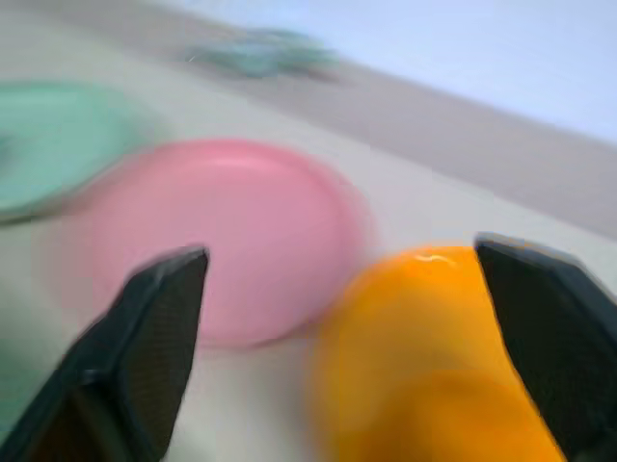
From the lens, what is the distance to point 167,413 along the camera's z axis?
73mm

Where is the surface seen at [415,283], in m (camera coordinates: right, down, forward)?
(0.067, 0.032, 0.227)

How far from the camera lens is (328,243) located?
0.821 feet

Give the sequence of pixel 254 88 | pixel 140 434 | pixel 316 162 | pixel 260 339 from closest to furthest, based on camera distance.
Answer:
pixel 140 434
pixel 260 339
pixel 316 162
pixel 254 88

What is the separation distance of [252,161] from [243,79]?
0.609 ft

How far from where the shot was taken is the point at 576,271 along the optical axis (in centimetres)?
7.1

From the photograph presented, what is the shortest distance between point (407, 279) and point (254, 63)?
0.380 meters

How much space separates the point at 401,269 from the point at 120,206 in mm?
192

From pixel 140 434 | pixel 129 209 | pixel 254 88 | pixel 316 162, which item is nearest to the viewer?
pixel 140 434

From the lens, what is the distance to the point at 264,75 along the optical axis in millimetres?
466

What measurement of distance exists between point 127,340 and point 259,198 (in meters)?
0.230

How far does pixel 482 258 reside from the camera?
9.9cm

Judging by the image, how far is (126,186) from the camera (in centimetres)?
27.4

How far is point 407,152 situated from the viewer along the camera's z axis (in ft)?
1.199

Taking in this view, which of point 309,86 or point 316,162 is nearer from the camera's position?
point 316,162

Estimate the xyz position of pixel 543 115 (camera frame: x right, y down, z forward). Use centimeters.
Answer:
(29.3, -14.1, 46.1)

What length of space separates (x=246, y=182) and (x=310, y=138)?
9.7 cm

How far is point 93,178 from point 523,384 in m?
0.287

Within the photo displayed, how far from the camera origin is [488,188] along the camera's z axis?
33.3 cm

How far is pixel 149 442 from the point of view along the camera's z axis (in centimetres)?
6.6

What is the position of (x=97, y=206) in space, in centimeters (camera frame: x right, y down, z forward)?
(-14.0, -1.6, 25.7)

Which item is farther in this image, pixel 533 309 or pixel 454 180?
pixel 454 180
